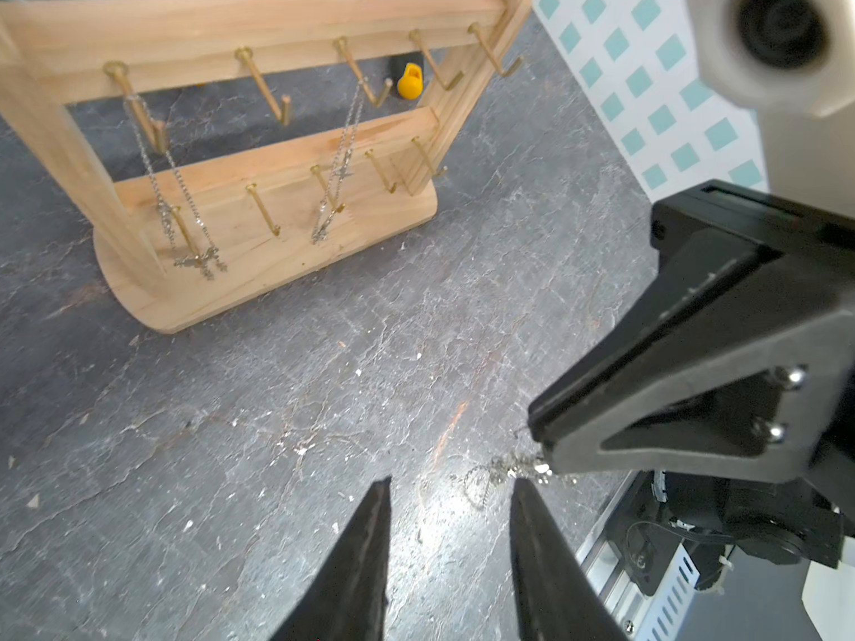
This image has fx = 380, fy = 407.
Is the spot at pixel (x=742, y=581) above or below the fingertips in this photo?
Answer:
below
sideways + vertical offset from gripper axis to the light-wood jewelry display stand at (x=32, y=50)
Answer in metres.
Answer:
left: 0.113, then up: 0.098
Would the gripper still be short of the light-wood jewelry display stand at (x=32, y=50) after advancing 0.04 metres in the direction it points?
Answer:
yes
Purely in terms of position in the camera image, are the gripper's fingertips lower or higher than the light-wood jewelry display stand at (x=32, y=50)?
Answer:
lower
